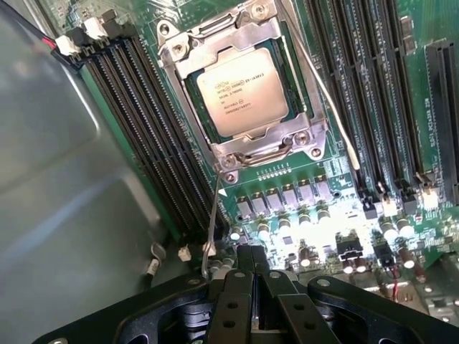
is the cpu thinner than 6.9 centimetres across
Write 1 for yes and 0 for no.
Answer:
1
